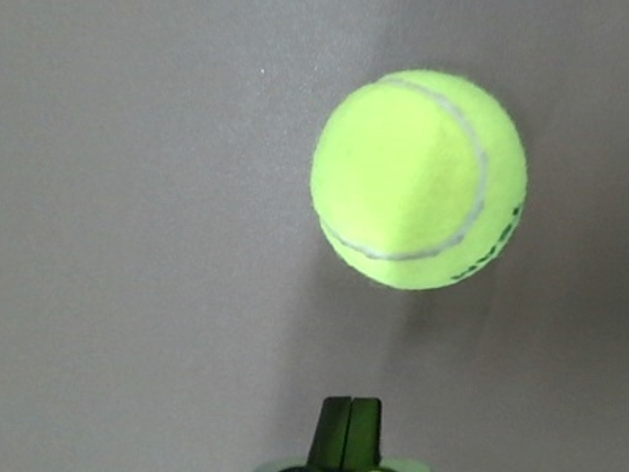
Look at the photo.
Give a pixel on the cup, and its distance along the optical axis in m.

I don't see any cup in this image.

Compare the depth of point (519, 279) and point (315, 468). Which is farther? Use a full sentence.

Between point (519, 279) and point (315, 468), the greater distance from the camera belongs to point (519, 279).

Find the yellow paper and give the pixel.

I can't tell, because I don't see any yellow paper.

Quick one: depth of the tennis ball at (419, 180)? Roughly is fine. Use a full sentence.

Relative to the camera, the tennis ball at (419, 180) sits at a depth of 0.17 m.

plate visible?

No

